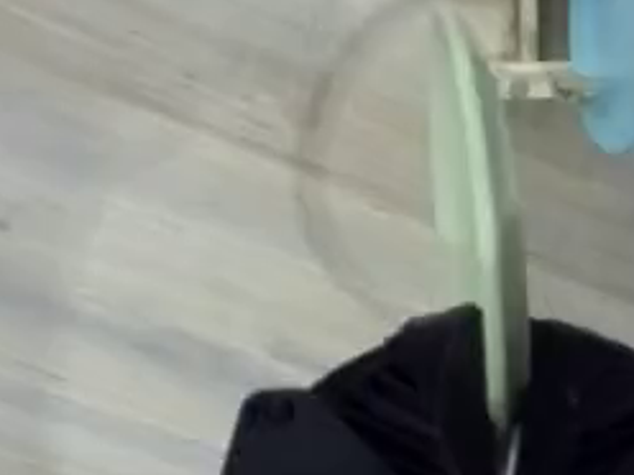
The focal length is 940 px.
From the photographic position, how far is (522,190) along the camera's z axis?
1.403 ft

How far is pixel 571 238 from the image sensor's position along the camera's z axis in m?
0.430

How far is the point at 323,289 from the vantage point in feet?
1.473

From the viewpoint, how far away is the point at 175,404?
471mm

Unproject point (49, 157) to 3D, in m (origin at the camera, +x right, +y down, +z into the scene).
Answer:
(-0.115, -0.035, 0.447)

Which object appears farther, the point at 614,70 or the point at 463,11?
the point at 463,11

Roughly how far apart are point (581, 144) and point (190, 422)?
231mm

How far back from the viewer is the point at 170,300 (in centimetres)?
45.8

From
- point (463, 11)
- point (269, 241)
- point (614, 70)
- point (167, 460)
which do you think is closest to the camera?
point (614, 70)

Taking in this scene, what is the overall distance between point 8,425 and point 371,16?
261 mm

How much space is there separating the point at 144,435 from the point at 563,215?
23.0cm

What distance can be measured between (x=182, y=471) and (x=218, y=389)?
0.157 feet

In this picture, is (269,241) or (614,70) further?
(269,241)

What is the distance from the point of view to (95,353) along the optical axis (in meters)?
0.468

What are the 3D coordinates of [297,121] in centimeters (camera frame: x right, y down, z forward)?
(-0.7, -5.2, 43.1)

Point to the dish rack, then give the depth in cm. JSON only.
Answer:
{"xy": [525, 1], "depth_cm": 39.9}

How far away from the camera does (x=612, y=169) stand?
421 millimetres

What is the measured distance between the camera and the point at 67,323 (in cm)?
46.6
